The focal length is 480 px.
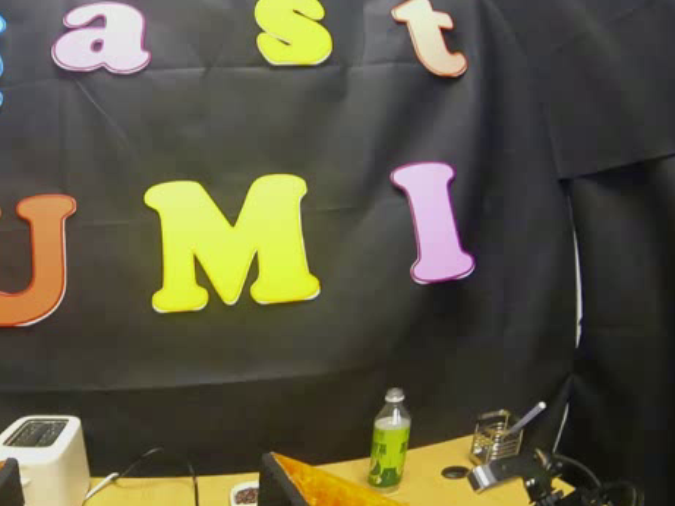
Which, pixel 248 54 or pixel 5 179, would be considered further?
pixel 248 54

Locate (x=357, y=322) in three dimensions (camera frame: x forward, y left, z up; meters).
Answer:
(0.974, -0.048, -0.161)

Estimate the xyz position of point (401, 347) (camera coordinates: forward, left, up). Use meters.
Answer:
(0.985, -0.148, -0.221)

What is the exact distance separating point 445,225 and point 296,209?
1.124ft

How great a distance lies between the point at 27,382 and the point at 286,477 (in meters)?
0.881

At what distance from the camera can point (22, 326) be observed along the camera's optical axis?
0.759 meters

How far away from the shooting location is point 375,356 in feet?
3.183

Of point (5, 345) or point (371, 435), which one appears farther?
point (371, 435)

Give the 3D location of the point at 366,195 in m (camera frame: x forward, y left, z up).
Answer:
(1.022, -0.069, 0.140)

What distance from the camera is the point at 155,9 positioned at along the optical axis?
0.946 meters

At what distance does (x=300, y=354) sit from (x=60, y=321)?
496mm

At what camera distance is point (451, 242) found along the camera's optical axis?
3.417 feet

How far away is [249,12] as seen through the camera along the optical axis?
1.005 m

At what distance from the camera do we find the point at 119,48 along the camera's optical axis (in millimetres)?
899

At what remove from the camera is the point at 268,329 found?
92.8 cm

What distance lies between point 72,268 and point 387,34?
39.04 inches

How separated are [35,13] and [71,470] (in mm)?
1164

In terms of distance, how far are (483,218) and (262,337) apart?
0.598 metres

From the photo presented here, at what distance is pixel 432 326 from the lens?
1005 millimetres

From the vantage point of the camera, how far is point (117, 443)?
0.795 m

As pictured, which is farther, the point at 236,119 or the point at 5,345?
the point at 236,119
